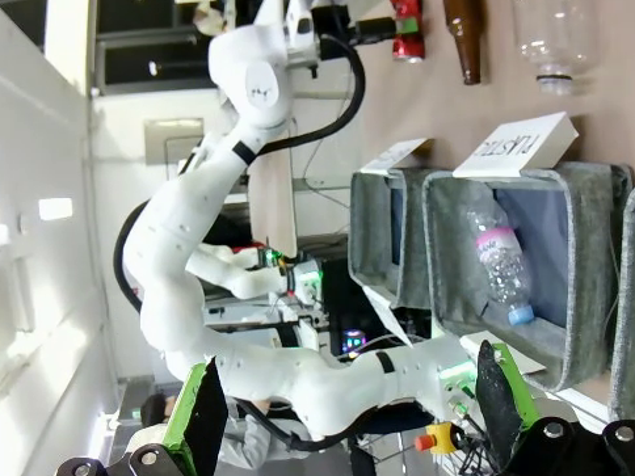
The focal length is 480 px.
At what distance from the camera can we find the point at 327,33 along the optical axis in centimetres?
73.3

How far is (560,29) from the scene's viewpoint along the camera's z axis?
18.27 inches

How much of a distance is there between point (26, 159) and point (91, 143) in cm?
232.5

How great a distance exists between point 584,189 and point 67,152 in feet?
16.158

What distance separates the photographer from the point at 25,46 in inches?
122.02

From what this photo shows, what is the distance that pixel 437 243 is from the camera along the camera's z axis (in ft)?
2.158

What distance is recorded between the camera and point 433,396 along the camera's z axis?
950 mm

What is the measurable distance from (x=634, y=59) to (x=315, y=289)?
1716 mm

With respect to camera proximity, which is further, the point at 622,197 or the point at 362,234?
the point at 362,234

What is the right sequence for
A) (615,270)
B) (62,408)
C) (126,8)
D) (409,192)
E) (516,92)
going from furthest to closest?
1. (126,8)
2. (62,408)
3. (409,192)
4. (516,92)
5. (615,270)

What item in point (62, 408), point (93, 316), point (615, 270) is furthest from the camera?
point (93, 316)

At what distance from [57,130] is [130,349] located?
2.717 metres

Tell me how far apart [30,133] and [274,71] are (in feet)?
11.374

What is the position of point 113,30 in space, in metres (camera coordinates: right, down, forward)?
(-2.657, -2.705, 5.448)

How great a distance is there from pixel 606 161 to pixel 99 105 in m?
6.026

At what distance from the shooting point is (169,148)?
18.648 ft

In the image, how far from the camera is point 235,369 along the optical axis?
82.6 cm

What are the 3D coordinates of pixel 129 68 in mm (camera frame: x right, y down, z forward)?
(-2398, -2162, 5528)

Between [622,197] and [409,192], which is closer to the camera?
[622,197]

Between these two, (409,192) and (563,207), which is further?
(409,192)

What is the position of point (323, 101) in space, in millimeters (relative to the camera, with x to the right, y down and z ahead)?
(32, -783, 2676)

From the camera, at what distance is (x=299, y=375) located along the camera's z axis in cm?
87.4

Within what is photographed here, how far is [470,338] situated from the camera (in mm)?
589
